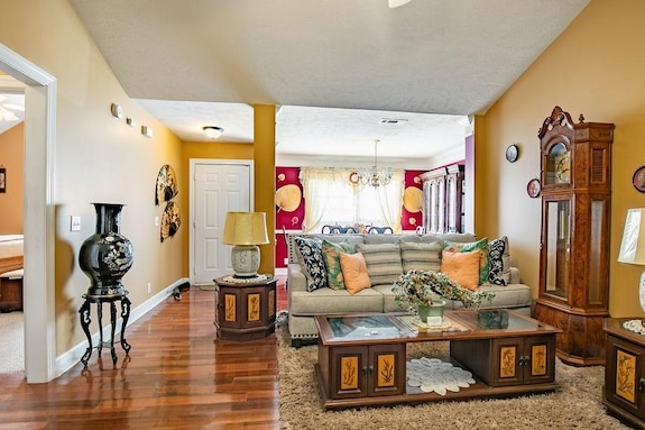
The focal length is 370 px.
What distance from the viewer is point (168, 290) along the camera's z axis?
5.23 meters

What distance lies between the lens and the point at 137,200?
4.18 meters

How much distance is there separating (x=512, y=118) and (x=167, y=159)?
4.48 m

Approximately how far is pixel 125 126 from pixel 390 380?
3.54m

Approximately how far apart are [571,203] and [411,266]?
1.50 metres

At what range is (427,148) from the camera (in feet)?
22.5

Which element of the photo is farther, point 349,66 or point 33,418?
point 349,66

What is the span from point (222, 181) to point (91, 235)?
3.02 m

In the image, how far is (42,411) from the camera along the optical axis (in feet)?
7.03

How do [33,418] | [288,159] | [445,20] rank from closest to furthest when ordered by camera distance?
[33,418] < [445,20] < [288,159]

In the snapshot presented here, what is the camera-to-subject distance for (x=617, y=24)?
2.92m

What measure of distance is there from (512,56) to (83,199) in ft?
13.6

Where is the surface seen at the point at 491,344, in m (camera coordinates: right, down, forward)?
(1.09, 0.83, 2.36)

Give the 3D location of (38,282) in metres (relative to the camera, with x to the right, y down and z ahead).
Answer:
(-1.98, 0.47, 2.53)

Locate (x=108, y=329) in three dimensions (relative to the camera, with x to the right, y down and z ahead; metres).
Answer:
(-2.03, 1.09, 3.44)

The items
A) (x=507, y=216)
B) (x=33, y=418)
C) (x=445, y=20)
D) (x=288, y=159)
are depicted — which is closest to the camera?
(x=33, y=418)

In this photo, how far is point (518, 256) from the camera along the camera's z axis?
3964 millimetres

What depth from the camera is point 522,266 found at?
391cm

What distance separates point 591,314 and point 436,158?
5.00 metres

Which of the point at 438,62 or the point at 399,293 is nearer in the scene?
the point at 399,293

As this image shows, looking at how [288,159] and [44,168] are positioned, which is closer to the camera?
[44,168]

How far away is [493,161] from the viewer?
4.46m

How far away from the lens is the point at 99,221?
9.40 feet
